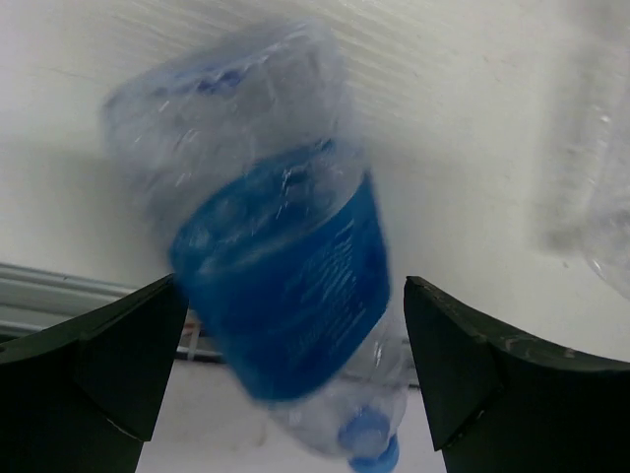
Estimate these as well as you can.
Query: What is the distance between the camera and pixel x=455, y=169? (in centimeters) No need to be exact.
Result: The depth is 16 centimeters.
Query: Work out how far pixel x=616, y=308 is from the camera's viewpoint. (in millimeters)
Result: It's 211 millimeters away.
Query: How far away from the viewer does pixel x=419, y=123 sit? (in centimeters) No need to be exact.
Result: The camera is 14 centimeters from pixel x=419, y=123.
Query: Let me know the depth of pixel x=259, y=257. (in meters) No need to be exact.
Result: It's about 0.11 meters away.
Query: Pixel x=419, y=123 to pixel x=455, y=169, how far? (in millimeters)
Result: Roughly 26 millimeters.
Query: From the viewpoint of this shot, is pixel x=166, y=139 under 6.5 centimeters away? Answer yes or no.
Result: No
